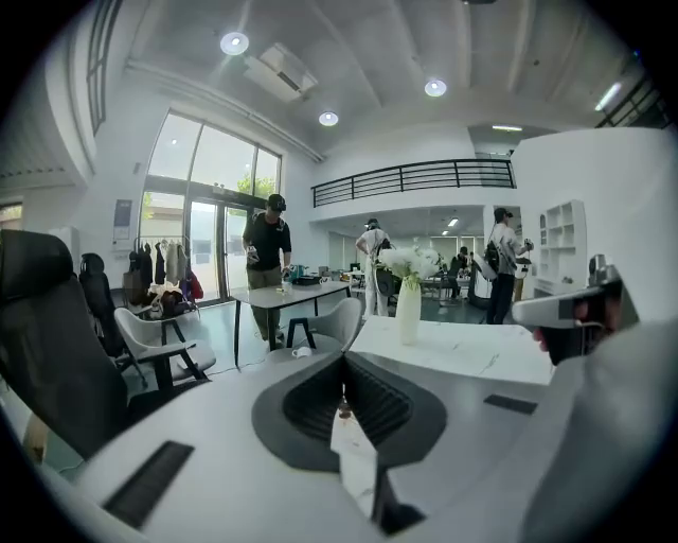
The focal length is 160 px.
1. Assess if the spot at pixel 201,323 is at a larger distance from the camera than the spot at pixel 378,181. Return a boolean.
False
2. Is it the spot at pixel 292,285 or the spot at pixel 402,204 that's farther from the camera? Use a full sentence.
Looking at the spot at pixel 292,285 and the spot at pixel 402,204, the one further back is the spot at pixel 402,204.
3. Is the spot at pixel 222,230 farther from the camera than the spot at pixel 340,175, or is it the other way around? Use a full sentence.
Of the spot at pixel 222,230 and the spot at pixel 340,175, the more remote from the camera is the spot at pixel 340,175.
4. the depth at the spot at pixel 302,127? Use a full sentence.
The spot at pixel 302,127 has a depth from the camera of 4.33m.
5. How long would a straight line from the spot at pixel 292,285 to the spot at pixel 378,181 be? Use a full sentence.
The direct distance between the spot at pixel 292,285 and the spot at pixel 378,181 works out to 4.14m.
